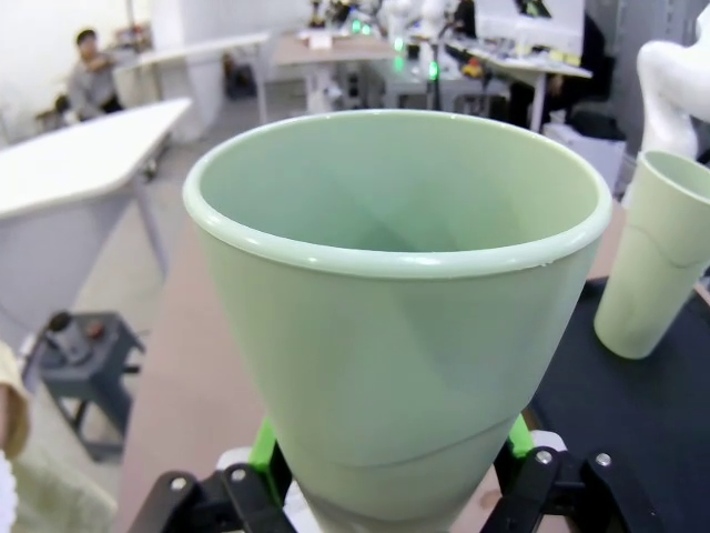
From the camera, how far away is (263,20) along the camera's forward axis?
3824 millimetres

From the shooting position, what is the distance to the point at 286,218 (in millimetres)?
109

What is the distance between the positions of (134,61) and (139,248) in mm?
1648

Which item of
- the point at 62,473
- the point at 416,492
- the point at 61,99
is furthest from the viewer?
the point at 61,99

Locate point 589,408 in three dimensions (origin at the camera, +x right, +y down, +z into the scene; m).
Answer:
(0.175, 0.100, 0.255)

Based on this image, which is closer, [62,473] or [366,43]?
[62,473]

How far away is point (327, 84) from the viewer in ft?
5.70

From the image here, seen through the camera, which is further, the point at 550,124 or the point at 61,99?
the point at 61,99

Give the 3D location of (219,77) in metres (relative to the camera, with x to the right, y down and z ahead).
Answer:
(-1.401, -2.034, 3.709)

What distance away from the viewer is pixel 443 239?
119 mm

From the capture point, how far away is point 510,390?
0.07 metres

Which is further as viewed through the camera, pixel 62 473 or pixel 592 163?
pixel 592 163

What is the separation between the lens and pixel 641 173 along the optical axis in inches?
8.77

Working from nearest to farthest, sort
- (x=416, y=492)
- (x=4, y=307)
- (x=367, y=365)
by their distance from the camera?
1. (x=367, y=365)
2. (x=416, y=492)
3. (x=4, y=307)

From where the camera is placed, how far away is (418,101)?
6.483ft

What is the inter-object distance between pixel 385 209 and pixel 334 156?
0.02 meters

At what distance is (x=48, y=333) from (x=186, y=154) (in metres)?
2.56

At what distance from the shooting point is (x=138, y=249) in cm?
196.8

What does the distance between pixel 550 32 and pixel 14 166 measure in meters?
2.25

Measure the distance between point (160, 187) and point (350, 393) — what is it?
2915 millimetres

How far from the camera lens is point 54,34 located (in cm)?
301.1

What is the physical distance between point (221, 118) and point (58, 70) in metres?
2.20

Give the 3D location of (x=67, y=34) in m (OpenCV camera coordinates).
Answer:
(-3.157, -2.621, 3.059)
